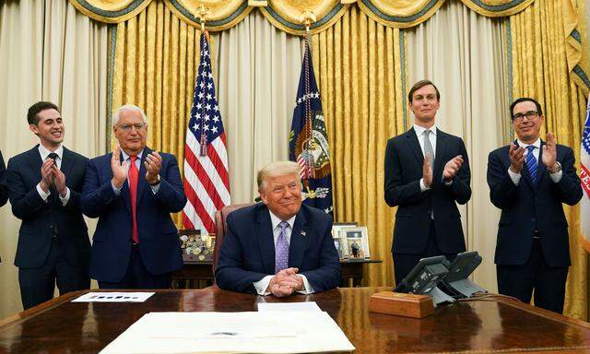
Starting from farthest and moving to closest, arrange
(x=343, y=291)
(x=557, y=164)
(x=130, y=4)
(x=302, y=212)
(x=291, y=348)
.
(x=130, y=4) → (x=557, y=164) → (x=302, y=212) → (x=343, y=291) → (x=291, y=348)

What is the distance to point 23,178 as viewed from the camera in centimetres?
339

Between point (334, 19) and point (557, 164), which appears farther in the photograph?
point (334, 19)

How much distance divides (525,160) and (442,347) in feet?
8.53

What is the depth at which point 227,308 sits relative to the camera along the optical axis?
68.9 inches

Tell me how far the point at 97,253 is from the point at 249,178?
233 centimetres

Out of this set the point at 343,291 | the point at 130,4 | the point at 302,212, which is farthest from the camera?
the point at 130,4

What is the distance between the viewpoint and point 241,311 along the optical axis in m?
1.70

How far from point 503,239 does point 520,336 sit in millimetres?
2255

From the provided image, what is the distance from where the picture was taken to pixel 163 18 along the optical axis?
5195mm

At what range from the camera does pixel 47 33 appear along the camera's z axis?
501cm

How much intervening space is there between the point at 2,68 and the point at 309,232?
13.3ft

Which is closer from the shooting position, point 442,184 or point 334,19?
point 442,184

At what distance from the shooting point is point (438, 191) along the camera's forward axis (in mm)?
3338

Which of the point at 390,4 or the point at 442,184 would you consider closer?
the point at 442,184

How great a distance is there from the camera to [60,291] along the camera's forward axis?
3305 millimetres

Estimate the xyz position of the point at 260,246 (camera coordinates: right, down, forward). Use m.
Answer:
(-0.16, 0.32, 2.40)

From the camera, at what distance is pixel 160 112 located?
511 cm

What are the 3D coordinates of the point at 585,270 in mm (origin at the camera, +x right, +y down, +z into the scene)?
(2542, 818, 4598)

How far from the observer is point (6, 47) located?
5.05m

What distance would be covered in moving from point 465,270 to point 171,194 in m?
1.68

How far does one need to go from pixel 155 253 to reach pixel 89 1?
3134mm

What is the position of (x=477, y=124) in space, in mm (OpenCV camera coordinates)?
(1784, -508, 5129)
